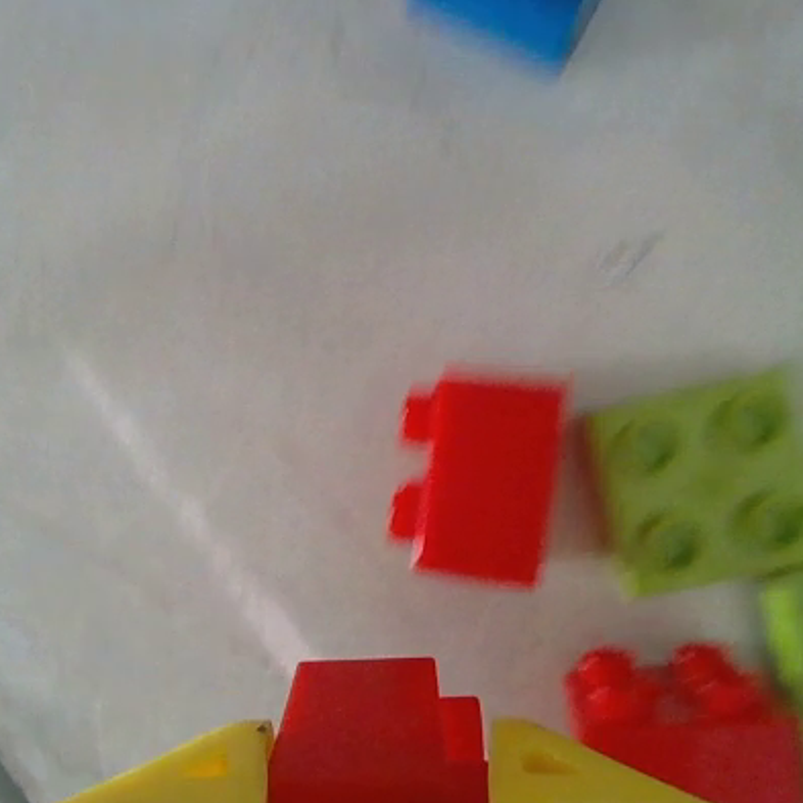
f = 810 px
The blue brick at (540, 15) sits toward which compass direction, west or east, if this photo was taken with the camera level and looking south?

west

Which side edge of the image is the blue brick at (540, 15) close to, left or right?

right

